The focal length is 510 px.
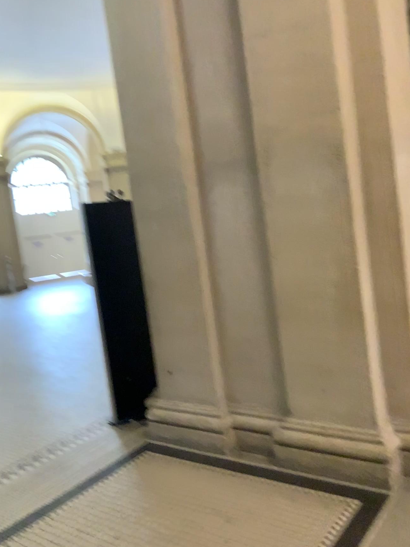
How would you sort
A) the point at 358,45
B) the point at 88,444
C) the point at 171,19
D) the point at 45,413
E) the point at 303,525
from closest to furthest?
the point at 303,525, the point at 358,45, the point at 171,19, the point at 88,444, the point at 45,413

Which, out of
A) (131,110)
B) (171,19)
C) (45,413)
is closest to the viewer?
(171,19)

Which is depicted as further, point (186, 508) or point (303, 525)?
point (186, 508)

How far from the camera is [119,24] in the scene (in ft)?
11.2

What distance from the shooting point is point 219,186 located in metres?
3.24

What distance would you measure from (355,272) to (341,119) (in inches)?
32.0

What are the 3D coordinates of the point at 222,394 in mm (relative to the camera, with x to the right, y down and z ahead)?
(118, 826, 3472)

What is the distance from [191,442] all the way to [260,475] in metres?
0.60

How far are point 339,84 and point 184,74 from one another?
111 cm

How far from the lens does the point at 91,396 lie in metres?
4.87

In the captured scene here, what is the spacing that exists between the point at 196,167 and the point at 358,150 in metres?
1.08

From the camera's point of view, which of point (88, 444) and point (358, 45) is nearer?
point (358, 45)

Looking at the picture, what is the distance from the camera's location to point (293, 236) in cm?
288

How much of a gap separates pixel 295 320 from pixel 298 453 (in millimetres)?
790

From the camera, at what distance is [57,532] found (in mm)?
2709

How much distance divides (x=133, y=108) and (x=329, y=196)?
1538 mm

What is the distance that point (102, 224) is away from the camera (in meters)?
4.16

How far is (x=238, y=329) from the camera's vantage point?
333 cm

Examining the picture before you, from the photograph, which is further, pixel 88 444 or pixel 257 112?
pixel 88 444

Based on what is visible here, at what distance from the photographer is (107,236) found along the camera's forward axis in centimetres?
416

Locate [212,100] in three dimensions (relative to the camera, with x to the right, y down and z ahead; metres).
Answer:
(0.05, -1.09, 3.18)

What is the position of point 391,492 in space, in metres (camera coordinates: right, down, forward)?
(0.97, 1.14, 2.64)

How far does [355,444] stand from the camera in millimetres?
2786
